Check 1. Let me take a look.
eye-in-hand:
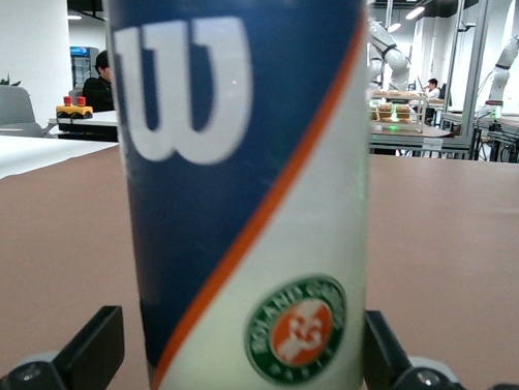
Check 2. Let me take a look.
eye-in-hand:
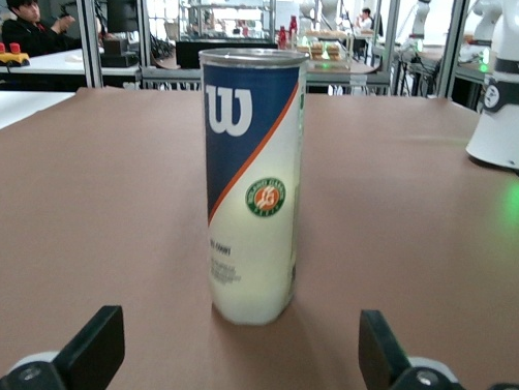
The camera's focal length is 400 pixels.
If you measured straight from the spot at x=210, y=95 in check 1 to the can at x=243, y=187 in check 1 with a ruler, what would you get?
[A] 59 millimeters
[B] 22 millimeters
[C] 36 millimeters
[B]
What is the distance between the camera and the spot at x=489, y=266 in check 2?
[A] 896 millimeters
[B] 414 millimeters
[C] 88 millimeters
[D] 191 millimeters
[B]
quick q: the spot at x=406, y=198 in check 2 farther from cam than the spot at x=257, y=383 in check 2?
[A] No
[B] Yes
[B]
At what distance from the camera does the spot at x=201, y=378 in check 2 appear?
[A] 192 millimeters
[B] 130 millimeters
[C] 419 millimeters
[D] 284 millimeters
[D]
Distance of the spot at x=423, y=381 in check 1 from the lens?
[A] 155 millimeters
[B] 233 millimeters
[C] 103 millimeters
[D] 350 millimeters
[C]
